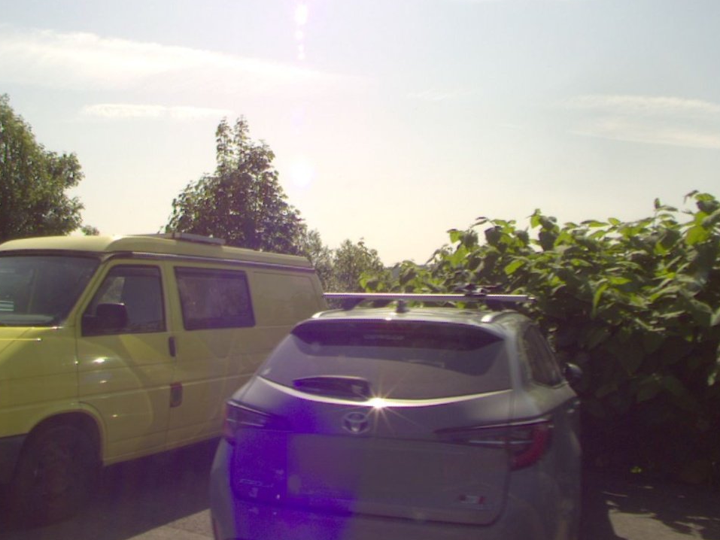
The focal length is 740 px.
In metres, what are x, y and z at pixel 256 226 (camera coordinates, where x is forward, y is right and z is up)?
(13.86, -1.98, 0.81)

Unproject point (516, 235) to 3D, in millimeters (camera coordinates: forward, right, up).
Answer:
(8852, 1803, 386)

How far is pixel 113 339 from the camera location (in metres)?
5.22

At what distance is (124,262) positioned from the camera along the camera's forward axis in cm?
549

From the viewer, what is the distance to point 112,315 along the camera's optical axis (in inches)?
194

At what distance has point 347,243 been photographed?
15.6 meters

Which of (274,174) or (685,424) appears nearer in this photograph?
(685,424)

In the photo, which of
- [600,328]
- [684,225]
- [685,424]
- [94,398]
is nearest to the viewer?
[94,398]

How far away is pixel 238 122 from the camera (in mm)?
15043

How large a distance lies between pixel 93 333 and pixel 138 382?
1.78 ft

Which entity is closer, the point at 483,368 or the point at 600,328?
the point at 483,368

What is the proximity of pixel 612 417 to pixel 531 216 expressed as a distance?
241 centimetres

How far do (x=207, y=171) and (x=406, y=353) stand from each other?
12092mm

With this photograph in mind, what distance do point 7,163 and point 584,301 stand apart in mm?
23173

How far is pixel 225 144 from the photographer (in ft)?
49.2

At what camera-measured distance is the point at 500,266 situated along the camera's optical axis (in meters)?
8.36

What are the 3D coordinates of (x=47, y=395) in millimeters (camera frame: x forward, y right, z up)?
(4612, -2024, -788)

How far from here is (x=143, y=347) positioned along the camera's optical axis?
17.9 ft

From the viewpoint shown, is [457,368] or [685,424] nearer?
[457,368]

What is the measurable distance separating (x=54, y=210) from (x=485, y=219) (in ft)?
63.3

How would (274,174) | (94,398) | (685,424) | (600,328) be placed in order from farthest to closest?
1. (274,174)
2. (600,328)
3. (685,424)
4. (94,398)

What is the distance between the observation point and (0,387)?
4339 millimetres

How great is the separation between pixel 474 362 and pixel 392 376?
1.22 feet
